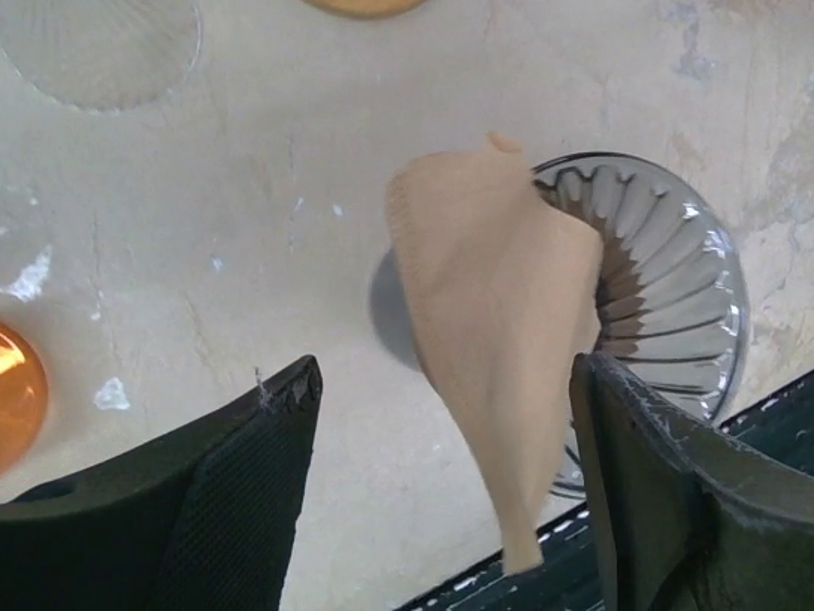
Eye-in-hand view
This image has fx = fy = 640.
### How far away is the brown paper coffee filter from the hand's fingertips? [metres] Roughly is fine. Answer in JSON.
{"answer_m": 0.04}

